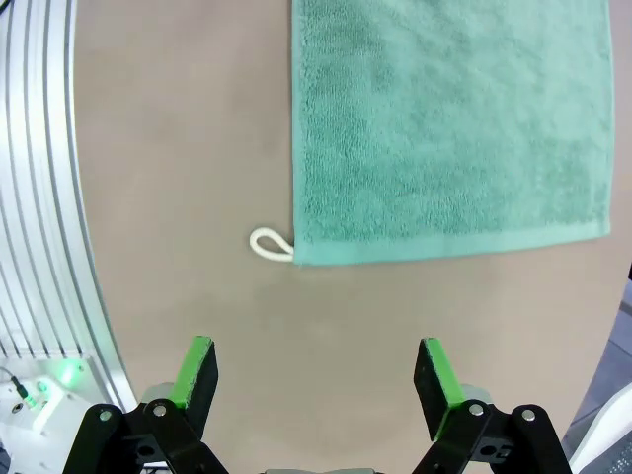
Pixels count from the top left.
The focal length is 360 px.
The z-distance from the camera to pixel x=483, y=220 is 0.27m.
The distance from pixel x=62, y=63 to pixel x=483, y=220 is 0.45m.
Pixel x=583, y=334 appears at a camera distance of 0.36m.
